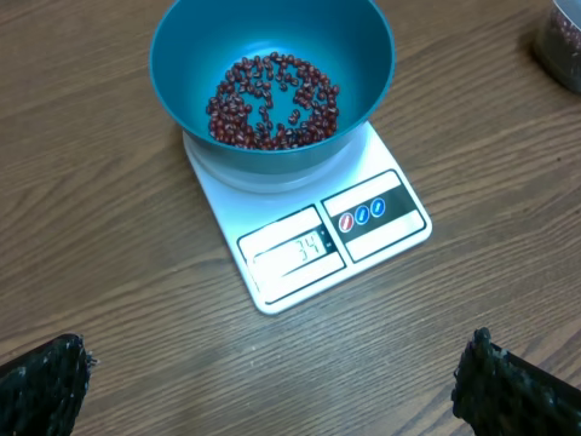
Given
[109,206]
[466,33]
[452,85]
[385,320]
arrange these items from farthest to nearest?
[466,33] > [452,85] > [109,206] > [385,320]

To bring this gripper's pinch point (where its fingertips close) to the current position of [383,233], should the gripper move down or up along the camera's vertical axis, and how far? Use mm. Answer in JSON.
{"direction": "up", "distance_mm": 22}

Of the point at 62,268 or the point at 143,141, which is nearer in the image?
the point at 62,268

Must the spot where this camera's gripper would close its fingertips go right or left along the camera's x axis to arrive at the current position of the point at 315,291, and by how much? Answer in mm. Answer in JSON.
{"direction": "right", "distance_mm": 22}

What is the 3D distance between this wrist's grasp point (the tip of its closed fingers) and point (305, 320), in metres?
0.208

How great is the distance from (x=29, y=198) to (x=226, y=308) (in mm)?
202

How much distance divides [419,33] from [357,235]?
0.243 meters

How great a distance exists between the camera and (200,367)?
0.932ft

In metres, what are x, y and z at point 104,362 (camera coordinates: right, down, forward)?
(-0.137, 0.107, 0.285)

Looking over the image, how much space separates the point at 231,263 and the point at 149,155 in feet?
0.422

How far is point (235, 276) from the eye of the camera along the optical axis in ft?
1.017

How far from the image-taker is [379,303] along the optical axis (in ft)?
0.994

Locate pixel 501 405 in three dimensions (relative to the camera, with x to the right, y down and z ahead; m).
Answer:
(0.045, 0.039, 0.083)

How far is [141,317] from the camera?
29.8cm

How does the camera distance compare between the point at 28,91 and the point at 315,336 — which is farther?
the point at 28,91

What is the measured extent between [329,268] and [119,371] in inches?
6.78

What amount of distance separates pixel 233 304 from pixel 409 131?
22.0cm

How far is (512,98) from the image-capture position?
37.8cm

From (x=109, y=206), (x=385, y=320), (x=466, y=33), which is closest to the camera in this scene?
(x=385, y=320)

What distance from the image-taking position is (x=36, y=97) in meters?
0.378

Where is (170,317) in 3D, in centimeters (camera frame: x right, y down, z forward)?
(-9.2, 7.6, 29.8)

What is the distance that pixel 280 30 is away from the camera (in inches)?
13.15

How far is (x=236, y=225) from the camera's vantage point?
0.993ft

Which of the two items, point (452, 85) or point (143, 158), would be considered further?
point (452, 85)

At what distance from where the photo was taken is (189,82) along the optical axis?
1.000 feet

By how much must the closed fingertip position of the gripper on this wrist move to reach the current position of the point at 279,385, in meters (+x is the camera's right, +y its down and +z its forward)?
(-0.005, 0.086, 0.185)

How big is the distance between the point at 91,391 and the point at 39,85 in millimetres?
299
